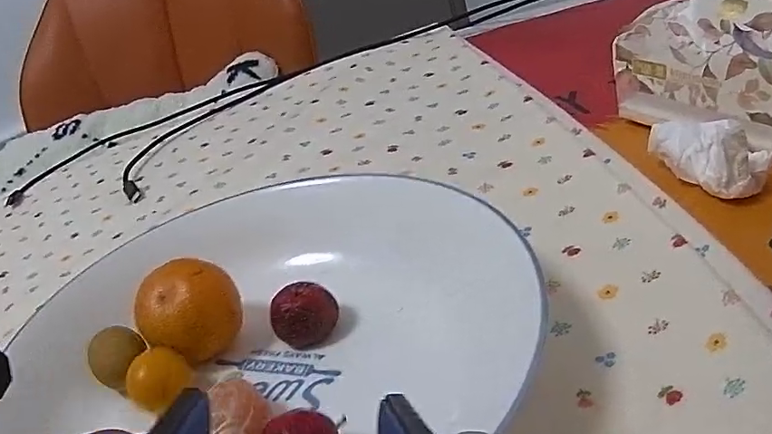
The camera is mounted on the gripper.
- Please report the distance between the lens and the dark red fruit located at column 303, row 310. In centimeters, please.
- 25.1 cm
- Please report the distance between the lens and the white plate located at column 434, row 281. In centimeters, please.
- 24.8 cm
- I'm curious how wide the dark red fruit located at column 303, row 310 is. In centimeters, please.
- 2.5 cm
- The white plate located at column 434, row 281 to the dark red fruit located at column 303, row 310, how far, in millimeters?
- 50 mm
